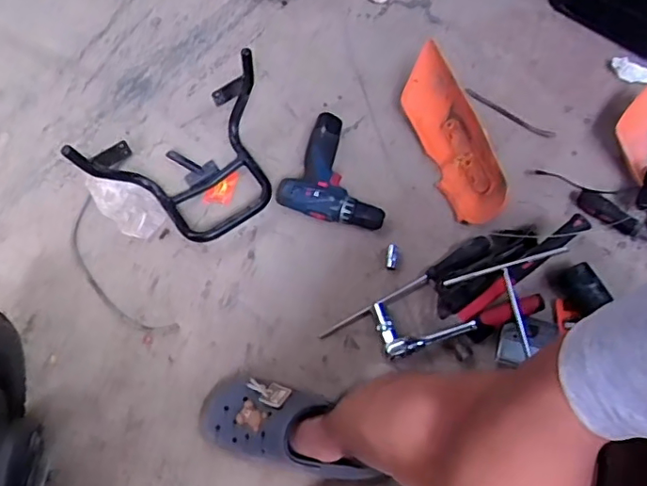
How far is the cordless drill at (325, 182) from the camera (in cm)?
96.3
